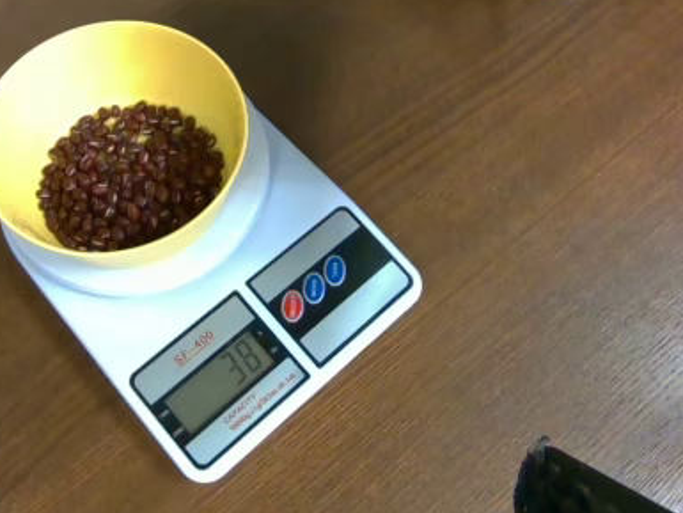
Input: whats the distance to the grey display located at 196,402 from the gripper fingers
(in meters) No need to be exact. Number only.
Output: 0.18
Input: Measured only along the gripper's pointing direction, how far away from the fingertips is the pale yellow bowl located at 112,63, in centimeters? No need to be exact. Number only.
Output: 23
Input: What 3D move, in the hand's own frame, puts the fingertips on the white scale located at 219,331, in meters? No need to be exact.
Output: left: 0.02, down: 0.08, forward: 0.17
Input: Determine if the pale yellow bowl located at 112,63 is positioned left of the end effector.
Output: yes
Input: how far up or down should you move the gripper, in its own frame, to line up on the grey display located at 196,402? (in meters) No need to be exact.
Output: down: 0.10
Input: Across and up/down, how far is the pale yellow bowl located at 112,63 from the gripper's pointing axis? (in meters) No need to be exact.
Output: left: 0.07, up: 0.04
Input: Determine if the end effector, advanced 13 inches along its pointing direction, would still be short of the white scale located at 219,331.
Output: no
